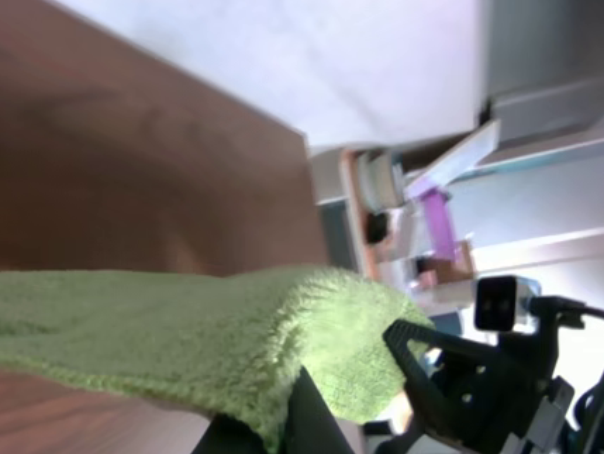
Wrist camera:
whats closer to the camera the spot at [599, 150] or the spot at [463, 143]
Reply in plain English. The spot at [463, 143] is closest.
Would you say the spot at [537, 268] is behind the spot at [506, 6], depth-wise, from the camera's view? yes
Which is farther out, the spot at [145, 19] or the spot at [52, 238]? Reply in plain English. The spot at [145, 19], it's more distant.
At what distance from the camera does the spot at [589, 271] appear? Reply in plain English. I'd say 3.22m.
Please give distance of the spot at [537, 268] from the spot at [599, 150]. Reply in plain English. Roughly 0.87m in a straight line.
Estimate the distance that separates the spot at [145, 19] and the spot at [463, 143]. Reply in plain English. That's roughly 1.19m.
